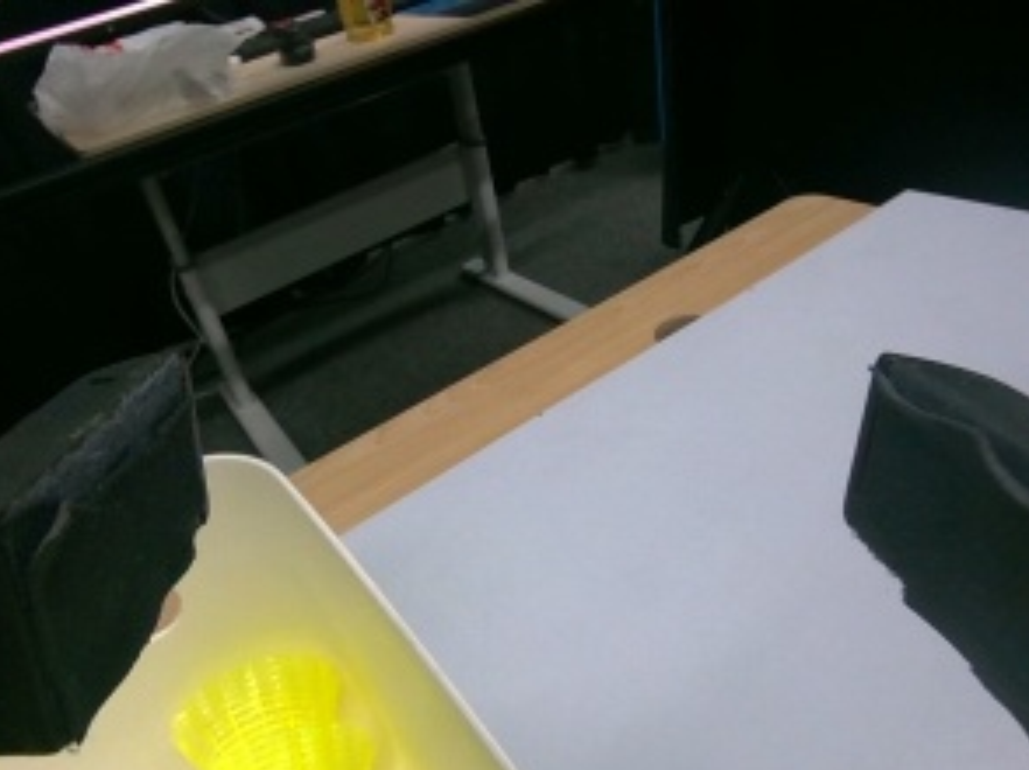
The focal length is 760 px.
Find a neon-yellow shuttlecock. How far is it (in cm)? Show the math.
Position in the image: (271, 743)
Edge pixels: (180, 743), (369, 743)
Size in pixels = 369 - 180 = 189 px
Real size ~ 7.0 cm
Distance = focal length * real size / size in pixels = 760 * 7.0 / 189 = 28.1 cm
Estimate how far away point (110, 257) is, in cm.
156.8
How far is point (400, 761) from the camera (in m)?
0.294
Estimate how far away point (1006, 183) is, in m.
1.002
